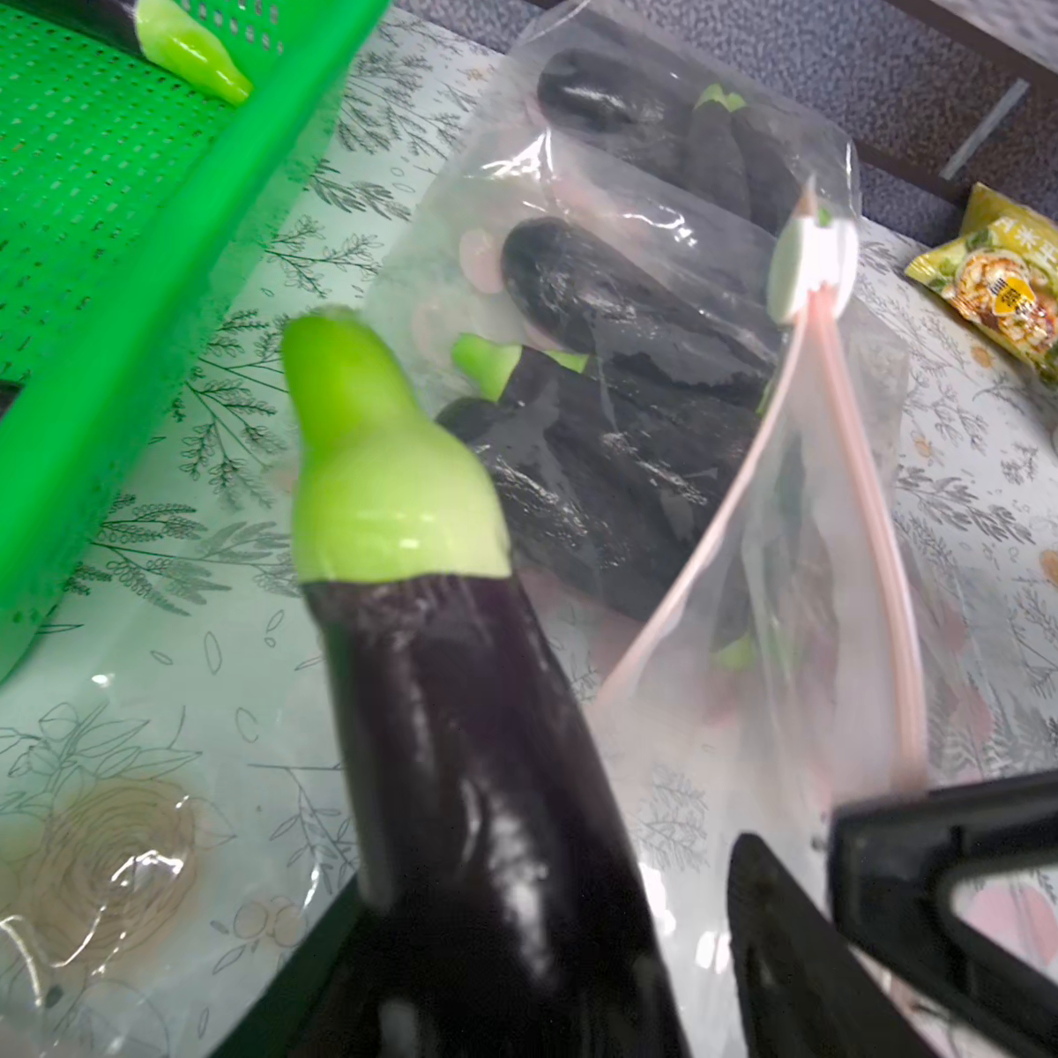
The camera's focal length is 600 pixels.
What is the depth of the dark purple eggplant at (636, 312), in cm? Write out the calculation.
Physical size ≈ 4.6 cm
Opposite edges: (607, 369), (654, 279)
Apparent size = √((654 - 607)² + (369 - 279)²) = 102 px
Depth = focal length × physical size / apparent size = 600 × 4.6 / 102 = 27.1 cm
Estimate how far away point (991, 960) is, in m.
0.077
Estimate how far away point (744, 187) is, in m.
0.326
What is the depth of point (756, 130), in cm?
34.9
